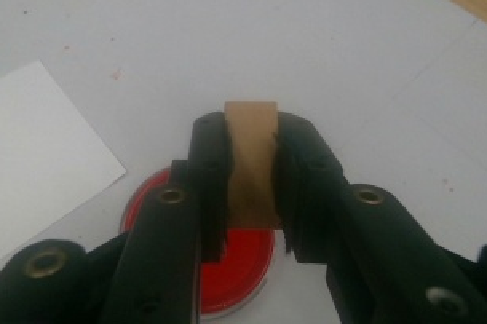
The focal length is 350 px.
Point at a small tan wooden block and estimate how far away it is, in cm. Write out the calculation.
Position in the image: (251, 115)
Opposite edges: (251, 102), (254, 226)
Size in the image = sqrt((254 - 251)^2 + (226 - 102)^2) = 124 px
Physical size: about 3.6 cm
Depth = focal length * physical size / size in the image = 350 * 3.6 / 124 = 10.2 cm
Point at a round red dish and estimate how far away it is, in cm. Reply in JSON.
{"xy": [232, 280], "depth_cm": 16.4}
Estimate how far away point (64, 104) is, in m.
0.220
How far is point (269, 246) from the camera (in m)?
0.173
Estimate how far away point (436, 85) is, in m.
0.268
